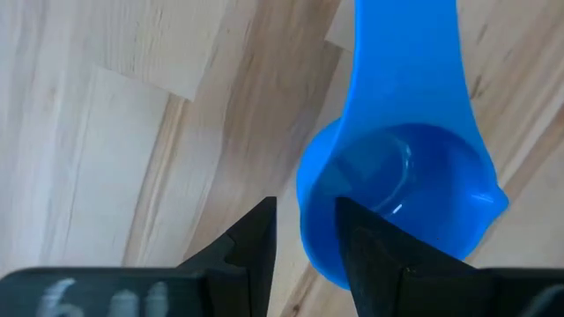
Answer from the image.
Considering only straight-line distance, is the blue cup within 23 mm of the gripper's fingertips?
Options: No | Yes
No
Horizontally in the frame, is the handle to the right or left of the hand?
Options: right | left
right
With respect to the picture, does the handle head down or up to reach the blue cup?
Options: down | up
down
depth relative to the camera, the handle vs the blue cup: farther or closer?
Options: closer | farther
closer
